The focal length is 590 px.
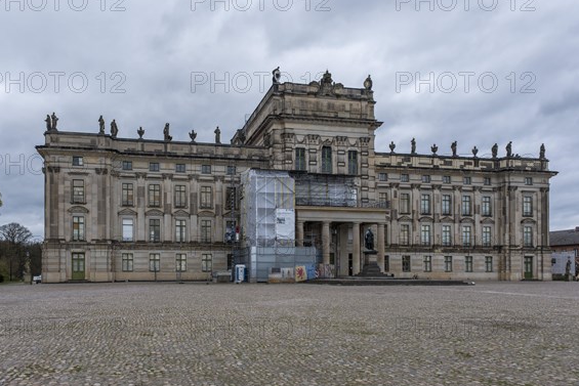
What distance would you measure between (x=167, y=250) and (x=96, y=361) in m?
49.5

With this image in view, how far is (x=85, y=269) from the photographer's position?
2224 inches

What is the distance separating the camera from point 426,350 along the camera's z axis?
12.4 m

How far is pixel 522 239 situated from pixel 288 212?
32.0 meters

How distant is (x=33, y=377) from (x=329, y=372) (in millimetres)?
4948

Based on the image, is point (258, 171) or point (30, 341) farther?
point (258, 171)

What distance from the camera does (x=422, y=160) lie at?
7002cm

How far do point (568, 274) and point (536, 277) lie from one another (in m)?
7.72

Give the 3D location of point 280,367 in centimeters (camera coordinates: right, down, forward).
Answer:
(-17, 313, 1065)

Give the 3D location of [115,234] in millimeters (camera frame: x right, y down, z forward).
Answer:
(-17246, 4158, 58642)

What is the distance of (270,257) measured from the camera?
2107 inches

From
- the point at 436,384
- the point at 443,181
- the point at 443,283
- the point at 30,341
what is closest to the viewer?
the point at 436,384

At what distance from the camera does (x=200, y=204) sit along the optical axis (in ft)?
200

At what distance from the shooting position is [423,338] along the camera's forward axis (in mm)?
14081

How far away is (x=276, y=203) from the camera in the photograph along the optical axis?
183ft

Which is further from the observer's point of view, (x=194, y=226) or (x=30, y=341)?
(x=194, y=226)

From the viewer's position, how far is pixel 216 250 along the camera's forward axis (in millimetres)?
60869

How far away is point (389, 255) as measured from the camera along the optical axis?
6779cm

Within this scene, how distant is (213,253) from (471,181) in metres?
32.2

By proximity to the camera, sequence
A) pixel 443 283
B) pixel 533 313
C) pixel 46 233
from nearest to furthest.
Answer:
1. pixel 533 313
2. pixel 443 283
3. pixel 46 233

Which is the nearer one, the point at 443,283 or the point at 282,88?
the point at 443,283

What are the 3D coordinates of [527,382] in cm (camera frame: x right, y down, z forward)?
(389, 310, 968)

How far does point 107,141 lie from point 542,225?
50.8 metres
